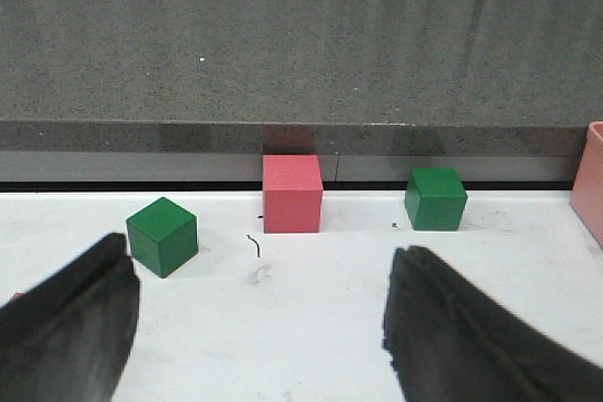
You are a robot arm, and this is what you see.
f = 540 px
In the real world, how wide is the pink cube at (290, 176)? About 0.058 m
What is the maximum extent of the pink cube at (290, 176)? About 0.081 m
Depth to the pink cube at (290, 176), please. About 0.558 m
